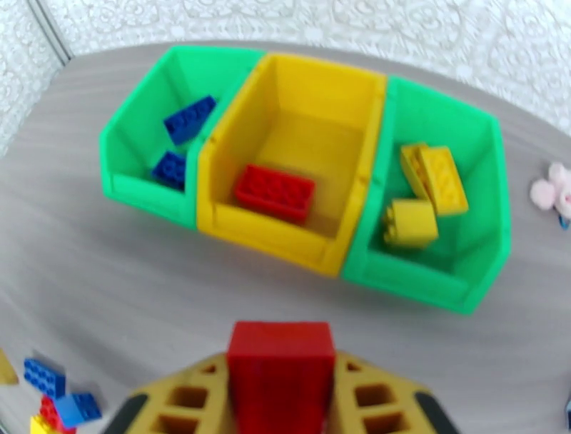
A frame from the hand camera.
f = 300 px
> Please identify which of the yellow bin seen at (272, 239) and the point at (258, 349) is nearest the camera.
The point at (258, 349)
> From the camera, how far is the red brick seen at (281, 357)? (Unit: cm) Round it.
About 7 centimeters
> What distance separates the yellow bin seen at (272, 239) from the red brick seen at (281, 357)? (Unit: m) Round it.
About 0.15 meters
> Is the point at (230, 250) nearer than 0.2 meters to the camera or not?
No
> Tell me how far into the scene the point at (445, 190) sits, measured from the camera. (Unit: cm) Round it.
About 24 centimeters
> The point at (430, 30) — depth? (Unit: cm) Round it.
About 31 centimeters
